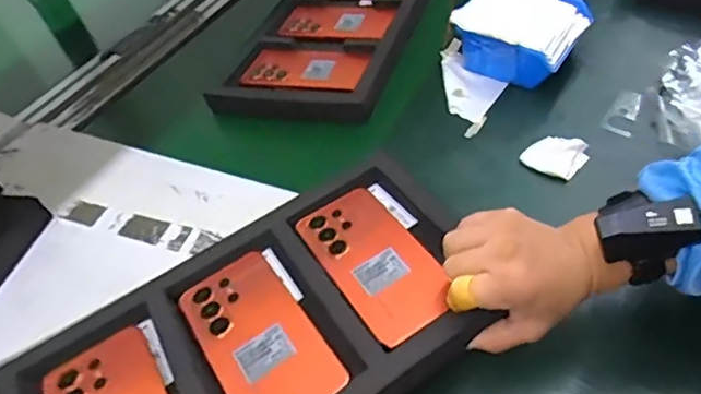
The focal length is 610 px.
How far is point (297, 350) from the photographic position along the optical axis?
1.589ft

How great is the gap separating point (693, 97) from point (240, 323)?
516mm

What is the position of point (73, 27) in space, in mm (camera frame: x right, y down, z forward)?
(-534, -337, 1288)

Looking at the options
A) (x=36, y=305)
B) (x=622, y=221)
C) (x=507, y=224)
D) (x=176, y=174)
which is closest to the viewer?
(x=622, y=221)

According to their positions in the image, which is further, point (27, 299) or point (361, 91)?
point (361, 91)

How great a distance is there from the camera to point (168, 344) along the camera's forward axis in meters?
0.515

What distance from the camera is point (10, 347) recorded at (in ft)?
1.895

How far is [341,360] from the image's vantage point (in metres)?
0.464

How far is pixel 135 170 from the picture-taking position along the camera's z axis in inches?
28.02

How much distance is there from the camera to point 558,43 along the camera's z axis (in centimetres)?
63.0

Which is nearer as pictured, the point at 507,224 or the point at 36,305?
the point at 507,224

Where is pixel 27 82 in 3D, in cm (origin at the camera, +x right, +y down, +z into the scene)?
(-103.9, -38.4, 218.9)

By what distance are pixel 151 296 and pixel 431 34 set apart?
17.74 inches

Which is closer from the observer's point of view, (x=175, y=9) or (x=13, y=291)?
(x=13, y=291)

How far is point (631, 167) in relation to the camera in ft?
1.919

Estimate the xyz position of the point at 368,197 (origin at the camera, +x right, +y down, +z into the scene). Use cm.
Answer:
(1.9, -0.1, 58.4)

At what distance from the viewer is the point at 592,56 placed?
70.8 centimetres

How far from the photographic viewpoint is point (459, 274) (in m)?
0.440

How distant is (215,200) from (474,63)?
0.340m

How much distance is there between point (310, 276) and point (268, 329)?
5.3 centimetres

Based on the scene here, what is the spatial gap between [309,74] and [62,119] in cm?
31.5

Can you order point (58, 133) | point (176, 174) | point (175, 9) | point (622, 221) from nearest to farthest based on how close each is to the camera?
point (622, 221) < point (176, 174) < point (58, 133) < point (175, 9)

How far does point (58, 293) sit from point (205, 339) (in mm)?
184
